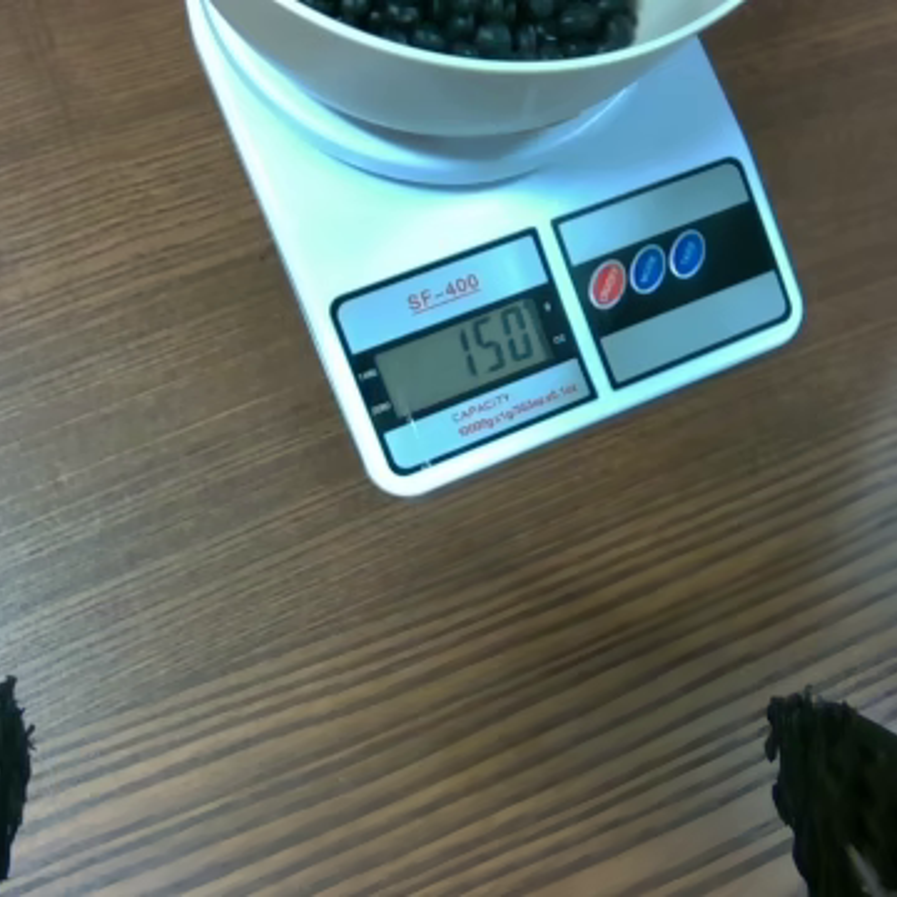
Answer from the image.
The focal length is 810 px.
Input: How far would my fingertips travel in a straight line to get to the white scale located at column 536, row 297 (centimetres)?
Output: Around 17.3 cm, I'd say.
Input: How far would my fingertips travel in a straight line to get to the white bowl located at column 422, row 90 (centimetres)?
Output: Around 13.5 cm, I'd say.
